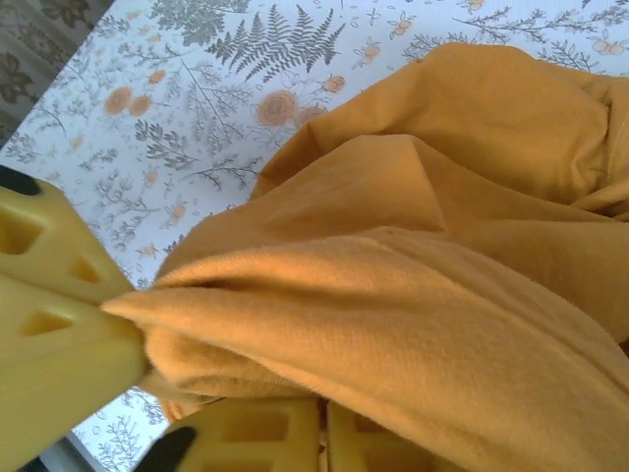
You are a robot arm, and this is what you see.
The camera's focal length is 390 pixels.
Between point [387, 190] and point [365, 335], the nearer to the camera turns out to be point [365, 335].
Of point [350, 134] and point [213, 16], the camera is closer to point [350, 134].
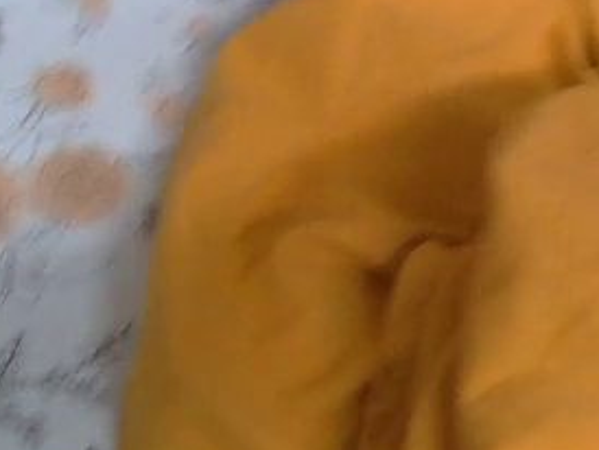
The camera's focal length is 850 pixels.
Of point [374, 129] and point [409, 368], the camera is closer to point [409, 368].
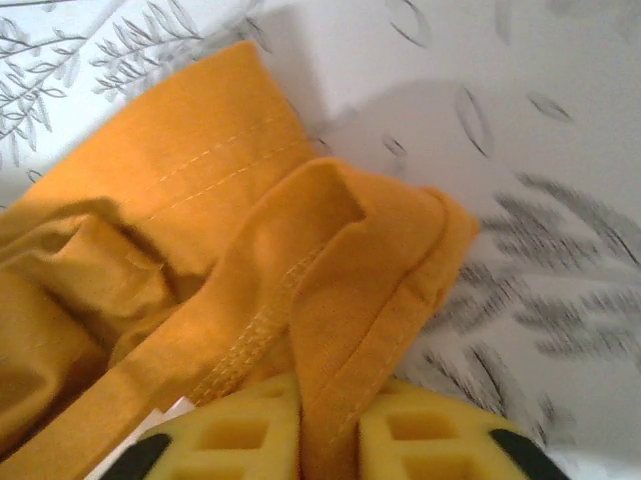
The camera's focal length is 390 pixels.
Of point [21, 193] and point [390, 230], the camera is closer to point [390, 230].
